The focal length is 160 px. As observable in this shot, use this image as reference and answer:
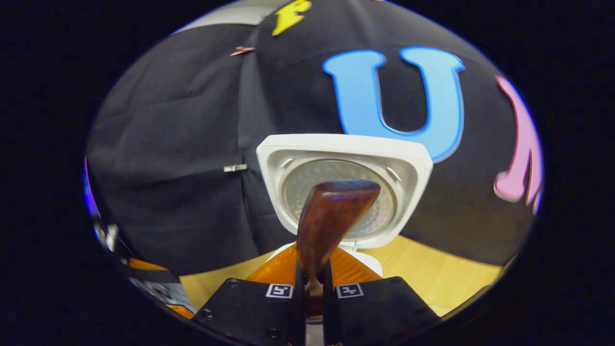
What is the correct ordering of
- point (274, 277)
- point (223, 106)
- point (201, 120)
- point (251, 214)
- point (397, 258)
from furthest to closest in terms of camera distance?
point (251, 214), point (223, 106), point (201, 120), point (397, 258), point (274, 277)

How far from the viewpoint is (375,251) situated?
0.439m

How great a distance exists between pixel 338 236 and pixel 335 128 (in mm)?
388

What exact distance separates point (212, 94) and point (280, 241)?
84.1cm

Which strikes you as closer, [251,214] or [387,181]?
[387,181]

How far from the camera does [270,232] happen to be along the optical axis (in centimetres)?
66.8

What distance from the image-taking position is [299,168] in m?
0.222

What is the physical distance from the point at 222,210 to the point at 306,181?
61.0 cm

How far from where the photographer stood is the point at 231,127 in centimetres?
64.5

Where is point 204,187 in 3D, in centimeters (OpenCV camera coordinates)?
(-46.2, 4.9, 57.0)

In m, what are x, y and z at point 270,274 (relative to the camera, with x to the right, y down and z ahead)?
(-0.025, 0.072, 0.080)

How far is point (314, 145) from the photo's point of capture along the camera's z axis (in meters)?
0.183

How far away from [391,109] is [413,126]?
0.201 feet

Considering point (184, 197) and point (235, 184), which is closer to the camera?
point (184, 197)

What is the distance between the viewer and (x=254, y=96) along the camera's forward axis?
60.9 cm

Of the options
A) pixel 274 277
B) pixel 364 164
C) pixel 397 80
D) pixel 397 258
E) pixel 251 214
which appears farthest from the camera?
pixel 251 214

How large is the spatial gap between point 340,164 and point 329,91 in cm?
28.5

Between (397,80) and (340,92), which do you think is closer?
(397,80)

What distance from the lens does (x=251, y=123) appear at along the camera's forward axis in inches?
25.70

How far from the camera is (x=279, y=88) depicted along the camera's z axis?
0.489m

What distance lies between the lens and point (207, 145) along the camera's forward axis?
0.560m

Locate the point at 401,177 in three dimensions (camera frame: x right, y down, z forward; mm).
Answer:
(121, -1, 174)

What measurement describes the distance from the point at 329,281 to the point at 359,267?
2.7 centimetres
